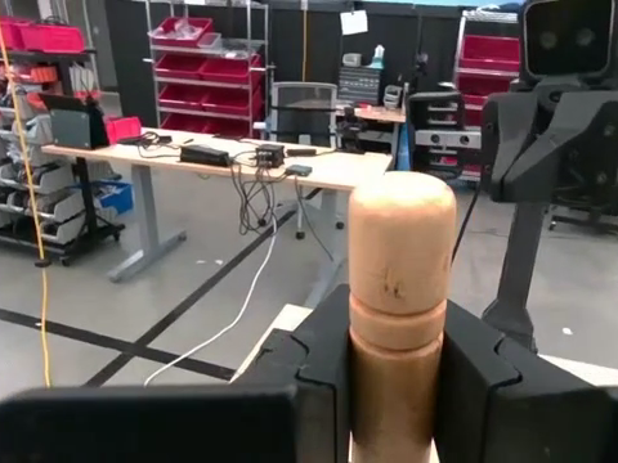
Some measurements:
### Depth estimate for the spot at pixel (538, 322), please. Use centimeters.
Its depth is about 230.4 centimeters.

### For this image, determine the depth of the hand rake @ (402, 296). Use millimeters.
It's about 60 millimeters away.

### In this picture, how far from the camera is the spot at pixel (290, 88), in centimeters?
305.0 centimeters.

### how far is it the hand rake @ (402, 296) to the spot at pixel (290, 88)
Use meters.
Approximately 3.172 meters.

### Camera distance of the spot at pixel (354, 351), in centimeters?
Looks like 7.1 centimeters.

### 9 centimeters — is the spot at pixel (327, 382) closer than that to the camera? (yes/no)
yes

